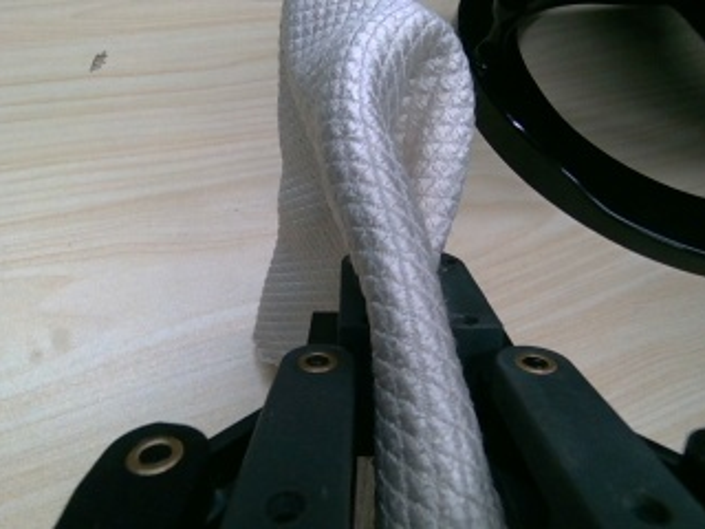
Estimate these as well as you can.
Is it the case that pixel (688, 428) is closer to the camera than pixel (228, 459)? Yes or no?
no
what depth is pixel (263, 76) at
(Unit: inches)
9.8
Please report the distance between the lens and pixel (529, 162). (Unit: inches)
9.3
Quick one: how much further out is pixel (626, 239) than pixel (311, 104), in inches?
5.1
